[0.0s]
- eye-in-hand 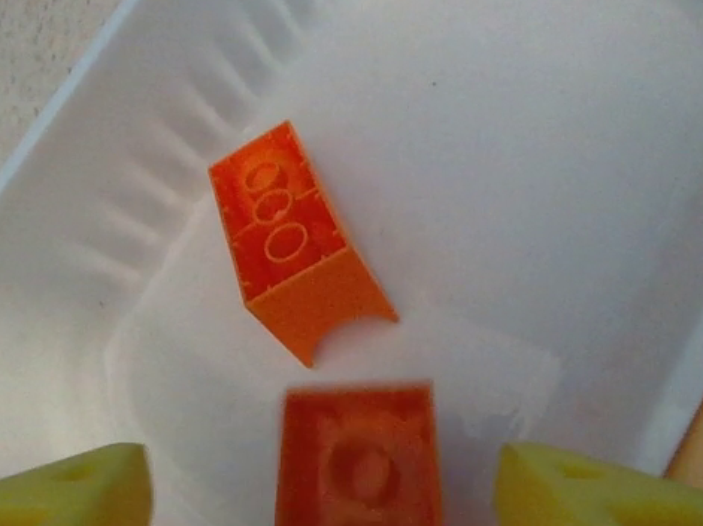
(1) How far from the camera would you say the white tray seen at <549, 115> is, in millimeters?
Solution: I'd say 186mm.
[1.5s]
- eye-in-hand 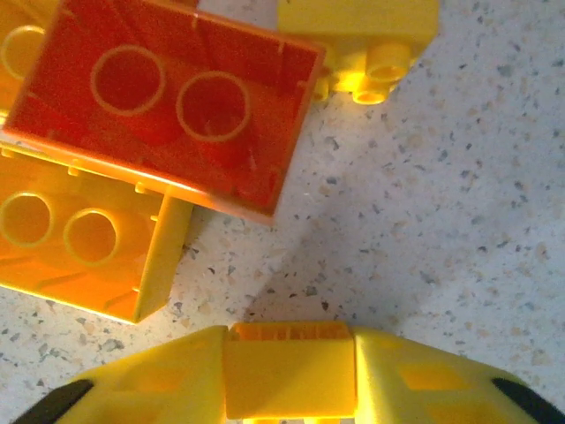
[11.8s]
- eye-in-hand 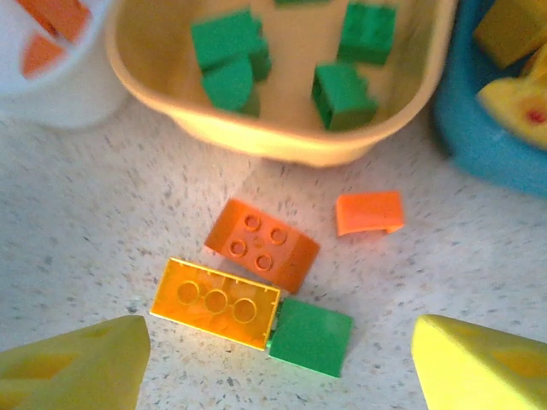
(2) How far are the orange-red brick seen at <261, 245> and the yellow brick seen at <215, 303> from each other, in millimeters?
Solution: My estimate is 39mm.
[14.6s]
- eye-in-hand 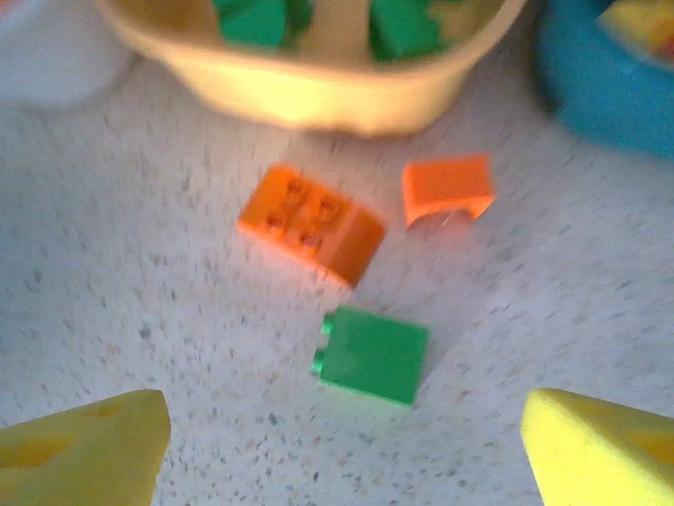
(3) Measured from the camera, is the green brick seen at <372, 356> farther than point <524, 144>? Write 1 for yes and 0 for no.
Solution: 0
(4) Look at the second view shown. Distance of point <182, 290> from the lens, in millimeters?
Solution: Point <182, 290> sits about 99mm away.
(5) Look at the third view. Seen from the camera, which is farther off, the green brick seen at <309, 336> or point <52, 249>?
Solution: Point <52, 249> sits farther back.
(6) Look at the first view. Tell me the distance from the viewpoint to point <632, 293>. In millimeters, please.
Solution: About 165mm from the camera.
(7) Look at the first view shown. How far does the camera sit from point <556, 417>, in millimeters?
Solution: It's 160mm away.
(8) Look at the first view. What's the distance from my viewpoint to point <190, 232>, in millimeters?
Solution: It's about 204mm away.
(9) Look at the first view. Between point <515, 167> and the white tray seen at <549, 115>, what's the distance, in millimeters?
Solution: That's roughly 21mm.
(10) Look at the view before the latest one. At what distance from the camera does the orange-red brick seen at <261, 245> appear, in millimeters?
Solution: It's 182mm away.
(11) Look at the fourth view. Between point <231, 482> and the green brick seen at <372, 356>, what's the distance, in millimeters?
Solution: The distance is about 83mm.
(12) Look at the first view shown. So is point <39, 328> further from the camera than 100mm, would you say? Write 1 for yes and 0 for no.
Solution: 1
